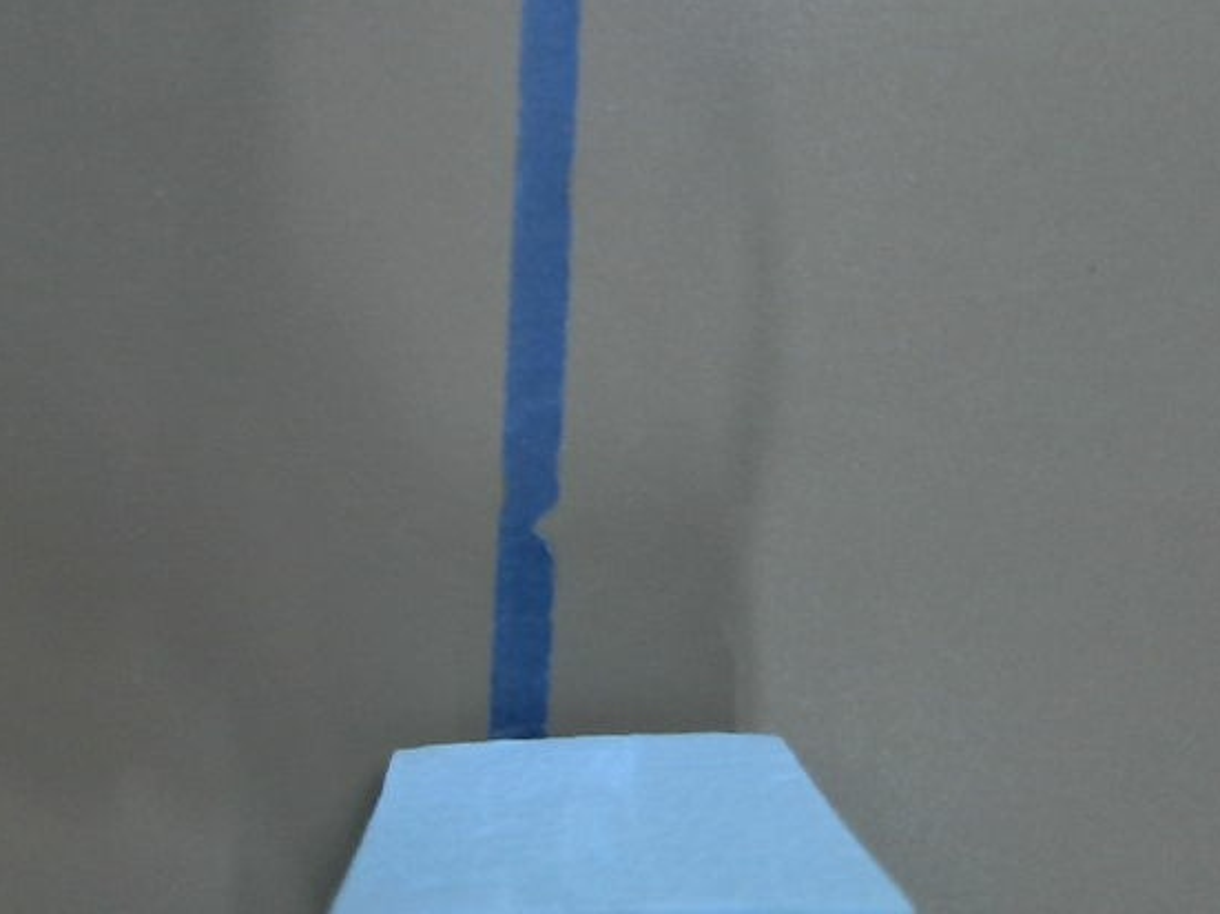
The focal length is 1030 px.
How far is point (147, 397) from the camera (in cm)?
17.0
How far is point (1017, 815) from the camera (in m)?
0.175
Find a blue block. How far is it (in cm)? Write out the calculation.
Location: (696, 824)
Edge pixels: (370, 824), (842, 824)
Span in pixels = 842 - 370 = 472 px
True span ≈ 6.3 cm
Distance from the camera = focal length · true span / span in pixels = 1030 · 6.3 / 472 = 13.7 cm
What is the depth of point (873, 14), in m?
0.173
